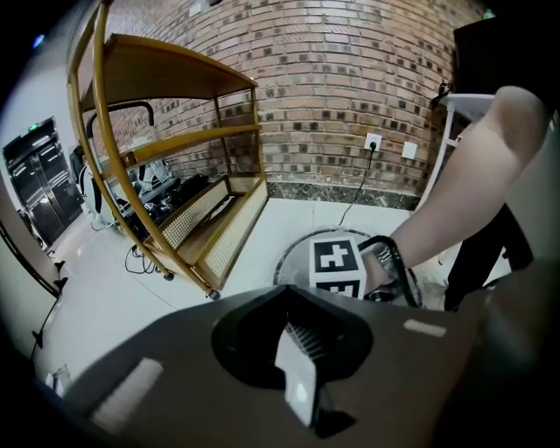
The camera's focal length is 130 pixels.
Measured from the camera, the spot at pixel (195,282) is 31.8 centimetres away.
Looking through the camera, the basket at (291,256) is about 22.4 centimetres away.
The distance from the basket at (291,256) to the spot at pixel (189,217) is 57.9 centimetres.
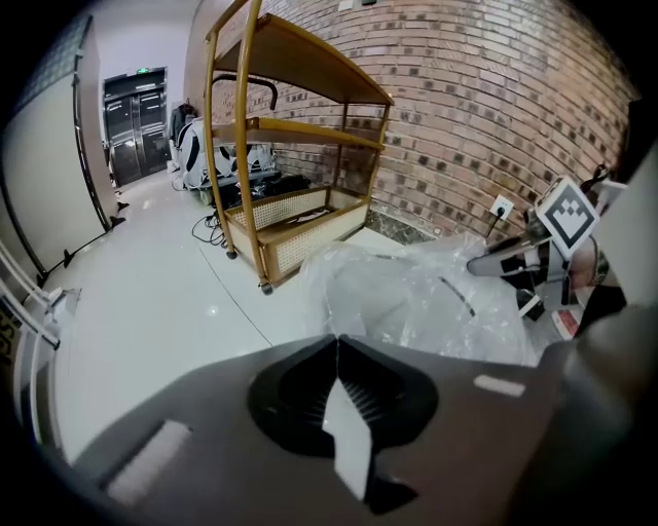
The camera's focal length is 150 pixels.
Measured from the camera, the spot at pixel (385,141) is 63.9 centimetres away.
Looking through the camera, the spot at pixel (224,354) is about 30.9 centimetres away.
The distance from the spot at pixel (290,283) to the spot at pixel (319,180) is 78.3 centimetres.
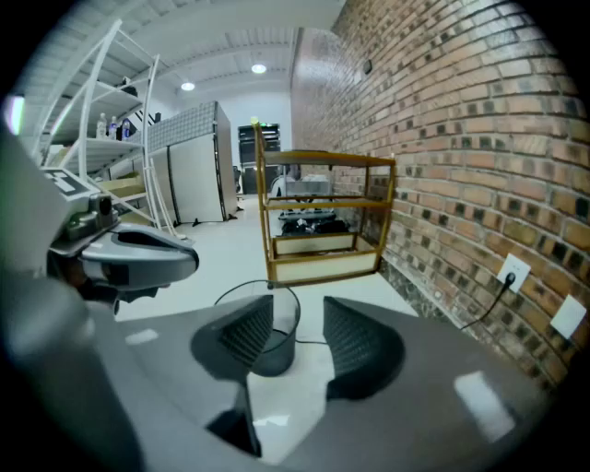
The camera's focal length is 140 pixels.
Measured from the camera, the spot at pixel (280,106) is 412.5 centimetres away.
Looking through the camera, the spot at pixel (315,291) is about 71.2 centimetres away.
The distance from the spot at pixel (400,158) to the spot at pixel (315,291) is 84.0 centimetres.
